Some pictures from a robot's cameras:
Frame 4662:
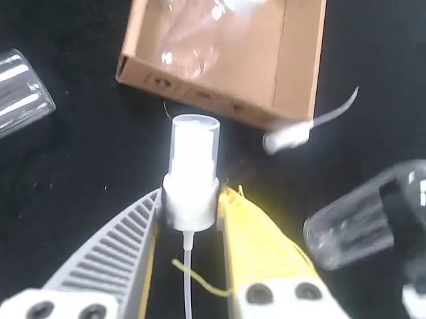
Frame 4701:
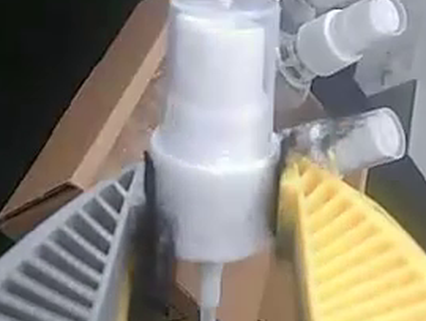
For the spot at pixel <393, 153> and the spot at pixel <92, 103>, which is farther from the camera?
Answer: spot at pixel <92, 103>
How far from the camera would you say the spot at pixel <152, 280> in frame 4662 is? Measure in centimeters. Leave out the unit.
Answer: 23.6
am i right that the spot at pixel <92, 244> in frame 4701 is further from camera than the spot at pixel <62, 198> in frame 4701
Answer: No
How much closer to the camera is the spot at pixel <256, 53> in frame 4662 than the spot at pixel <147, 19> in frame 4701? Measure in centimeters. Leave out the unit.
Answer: 5.0
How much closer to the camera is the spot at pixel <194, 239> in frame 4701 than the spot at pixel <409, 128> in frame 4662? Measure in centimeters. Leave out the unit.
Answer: 27.2
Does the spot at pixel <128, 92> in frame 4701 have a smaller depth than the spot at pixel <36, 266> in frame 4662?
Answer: No
